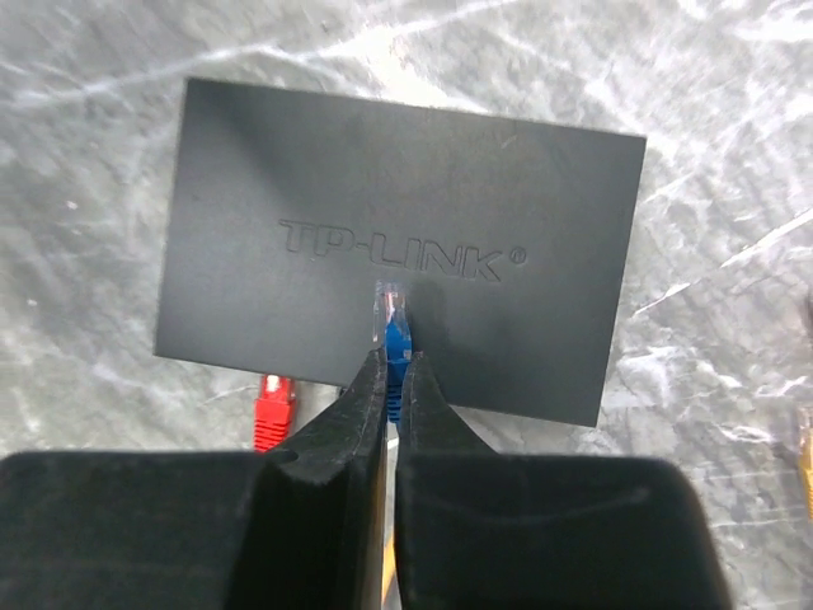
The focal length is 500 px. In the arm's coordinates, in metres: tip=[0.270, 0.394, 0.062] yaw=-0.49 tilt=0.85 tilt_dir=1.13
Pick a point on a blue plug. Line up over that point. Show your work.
Blue plug: pixel (395, 337)
Going straight down, the gripper lands at: (411, 346)
Offset right in the image ~ 0.000 m
Offset up in the image ~ 0.008 m
Image right, in the arm's axes = (cos(yaw), sin(yaw)) = (cos(-0.49), sin(-0.49)) = (0.882, -0.471)
Image up, in the arm's axes = (-sin(yaw), cos(yaw)) = (0.471, 0.882)
Move = offset right * image right + offset up * image up = 0.000 * (0.882, -0.471) + 0.008 * (0.471, 0.882) = (0.004, 0.007) m
Target = tip + move = (0.270, 0.394) + (0.004, 0.007) = (0.274, 0.401) m
Length of the move = sqrt(0.004**2 + 0.007**2) = 0.008 m
Lined up before moving (within 0.02 m)? 0.008 < 0.02, so yes
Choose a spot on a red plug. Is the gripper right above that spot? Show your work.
Red plug: pixel (271, 409)
Going straight down, the gripper lands at: (411, 346)
Offset right in the image ~ -0.050 m
Offset up in the image ~ -0.022 m
Image right, in the arm's axes = (cos(yaw), sin(yaw)) = (cos(-0.49), sin(-0.49)) = (0.882, -0.471)
Image up, in the arm's axes = (-sin(yaw), cos(yaw)) = (0.471, 0.882)
Move = offset right * image right + offset up * image up = -0.050 * (0.882, -0.471) + (-0.022) * (0.471, 0.882) = (-0.054, 0.004) m
Target = tip + move = (0.270, 0.394) + (-0.054, 0.004) = (0.216, 0.398) m
Length of the move = sqrt((-0.054)**2 + 0.004**2) = 0.054 m
Lined up (within 0.02 m)? 0.054 >= 0.02, so no
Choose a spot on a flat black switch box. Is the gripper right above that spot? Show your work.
Flat black switch box: pixel (254, 292)
Going straight down, the gripper lands at: (411, 346)
Offset right in the image ~ -0.053 m
Offset up in the image ~ 0.021 m
Image right, in the arm's axes = (cos(yaw), sin(yaw)) = (cos(-0.49), sin(-0.49)) = (0.882, -0.471)
Image up, in the arm's axes = (-sin(yaw), cos(yaw)) = (0.471, 0.882)
Move = offset right * image right + offset up * image up = -0.053 * (0.882, -0.471) + 0.021 * (0.471, 0.882) = (-0.037, 0.043) m
Target = tip + move = (0.270, 0.394) + (-0.037, 0.043) = (0.233, 0.437) m
Length of the move = sqrt((-0.037)**2 + 0.043**2) = 0.057 m
Lined up (within 0.02 m)? 0.057 >= 0.02, so no
